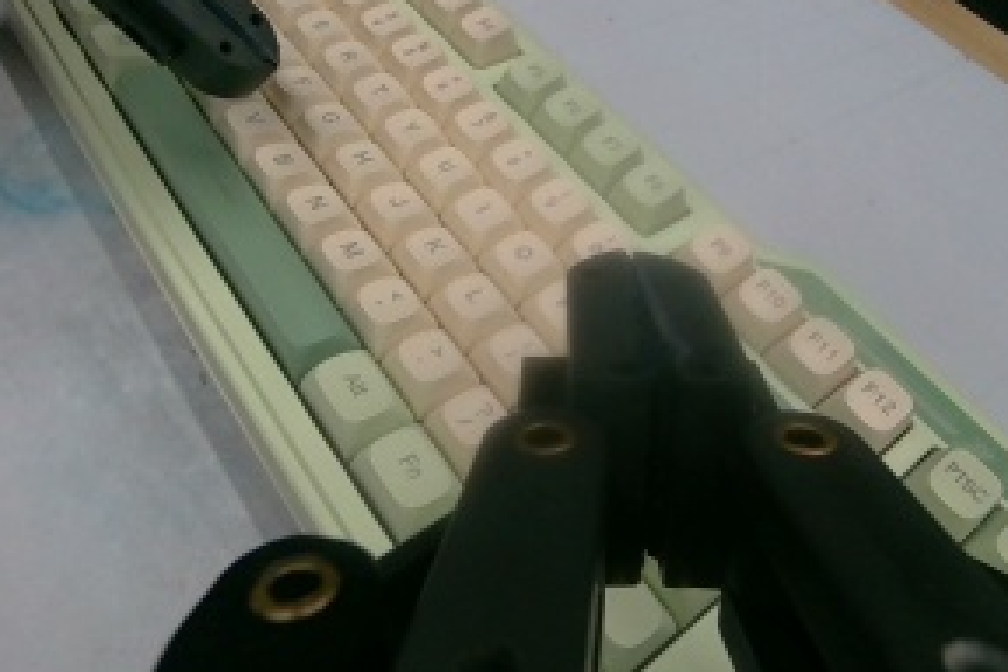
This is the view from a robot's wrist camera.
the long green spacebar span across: 0.017 m
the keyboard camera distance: 0.207 m
